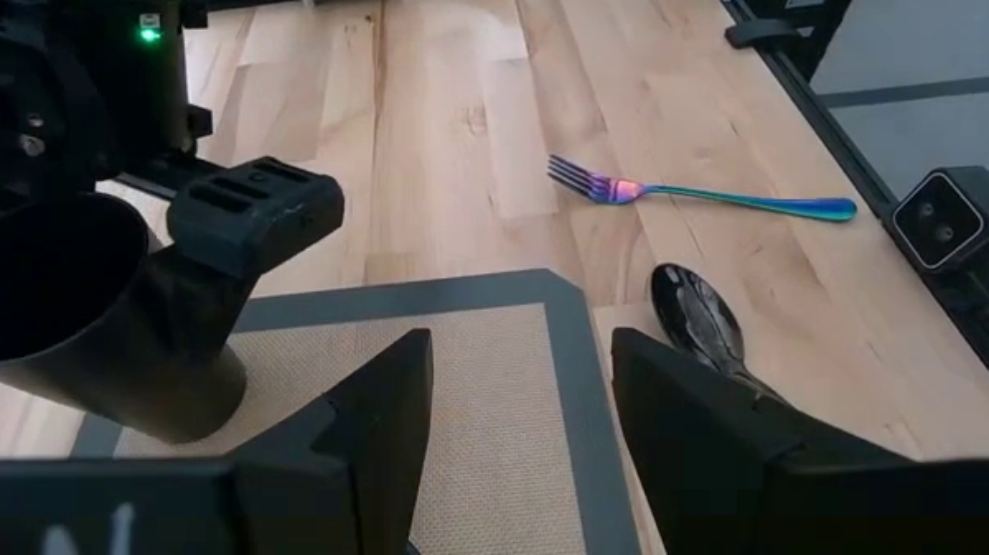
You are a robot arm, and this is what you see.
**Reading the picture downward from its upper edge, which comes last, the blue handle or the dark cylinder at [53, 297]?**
the dark cylinder

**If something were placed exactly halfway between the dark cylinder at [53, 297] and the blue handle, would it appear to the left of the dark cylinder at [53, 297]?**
no

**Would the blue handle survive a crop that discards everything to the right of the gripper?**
no

